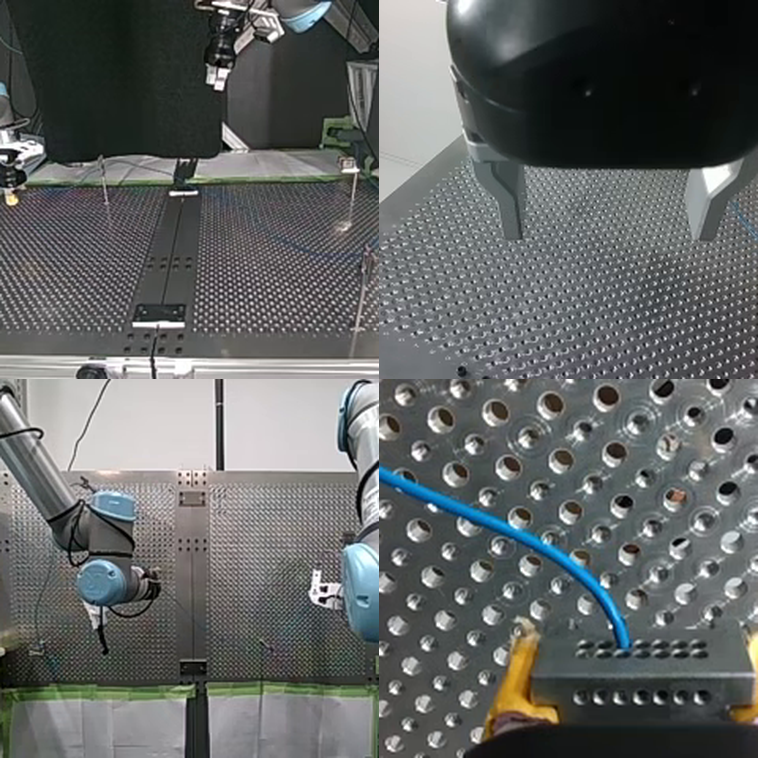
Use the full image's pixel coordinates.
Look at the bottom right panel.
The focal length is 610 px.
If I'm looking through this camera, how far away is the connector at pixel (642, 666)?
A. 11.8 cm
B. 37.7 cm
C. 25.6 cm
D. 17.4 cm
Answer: A.
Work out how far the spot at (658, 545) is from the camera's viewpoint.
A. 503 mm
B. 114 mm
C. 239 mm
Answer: C.
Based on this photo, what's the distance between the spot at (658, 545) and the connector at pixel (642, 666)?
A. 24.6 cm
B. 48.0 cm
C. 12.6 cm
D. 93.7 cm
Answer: C.
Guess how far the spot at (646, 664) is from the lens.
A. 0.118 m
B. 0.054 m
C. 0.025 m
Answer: A.
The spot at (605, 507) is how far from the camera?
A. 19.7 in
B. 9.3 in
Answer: B.
